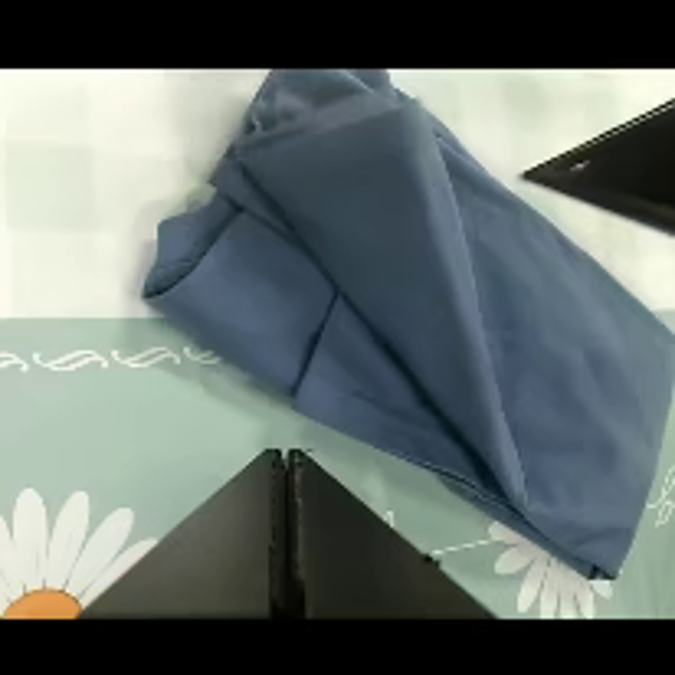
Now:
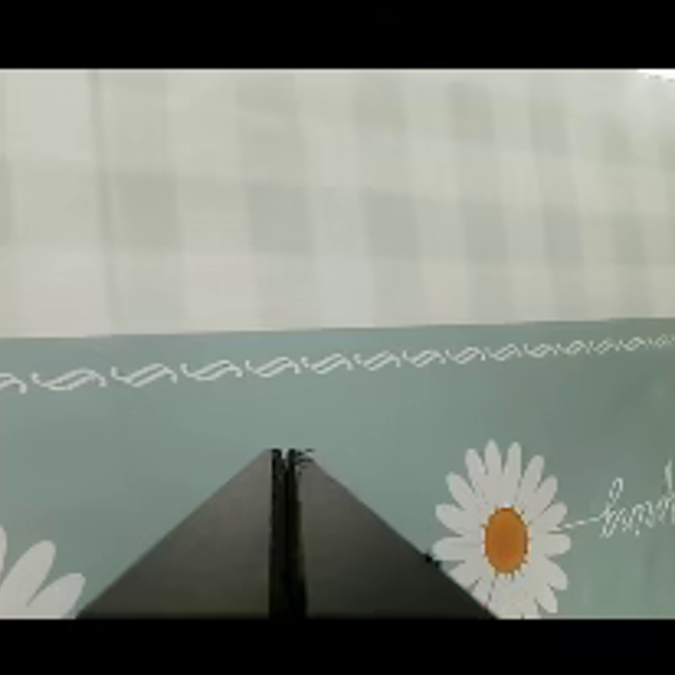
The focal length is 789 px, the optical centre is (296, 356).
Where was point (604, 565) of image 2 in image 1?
[659, 552]
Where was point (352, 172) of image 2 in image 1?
hidden
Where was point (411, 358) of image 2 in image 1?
hidden
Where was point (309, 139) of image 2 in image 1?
hidden
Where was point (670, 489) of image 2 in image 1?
out of view
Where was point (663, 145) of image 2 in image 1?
out of view
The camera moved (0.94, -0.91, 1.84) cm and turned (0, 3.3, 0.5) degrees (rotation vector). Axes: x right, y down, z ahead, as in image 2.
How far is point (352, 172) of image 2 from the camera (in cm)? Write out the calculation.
Same point in image 1: hidden, so can't triangulate
Depth by eye ≈ 43.6 cm
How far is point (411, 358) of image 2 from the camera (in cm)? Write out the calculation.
Same point in image 1: hidden, so can't triangulate
Depth by eye ≈ 44.9 cm
